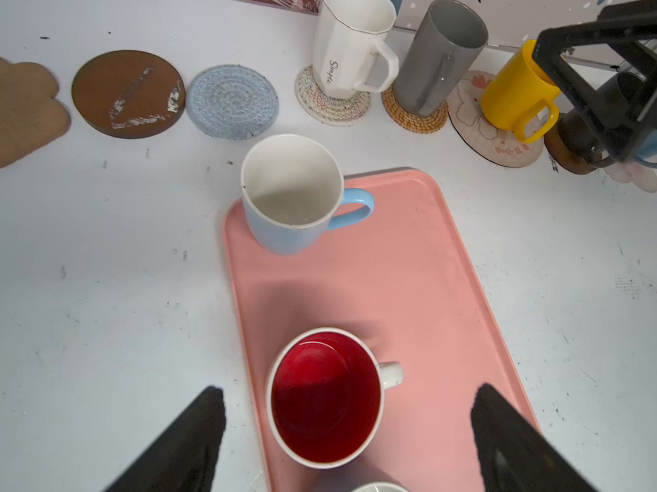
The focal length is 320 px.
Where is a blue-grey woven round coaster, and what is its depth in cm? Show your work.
Position in the image: (230, 98)
Edges: (186, 102), (278, 102)
Size in pixels = 278 - 186 = 92 px
Real size ~ 10.6 cm
Distance from the camera = focal length * real size / size in pixels = 320 * 10.6 / 92 = 36.9 cm
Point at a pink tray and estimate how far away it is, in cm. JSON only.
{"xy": [384, 280], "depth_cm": 35.7}
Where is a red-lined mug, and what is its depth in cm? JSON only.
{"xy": [327, 382], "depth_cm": 29.8}
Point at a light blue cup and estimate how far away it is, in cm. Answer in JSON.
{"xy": [277, 163], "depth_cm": 29.6}
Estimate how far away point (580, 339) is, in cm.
40.1
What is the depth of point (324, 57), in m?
0.373
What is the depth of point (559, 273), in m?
0.431
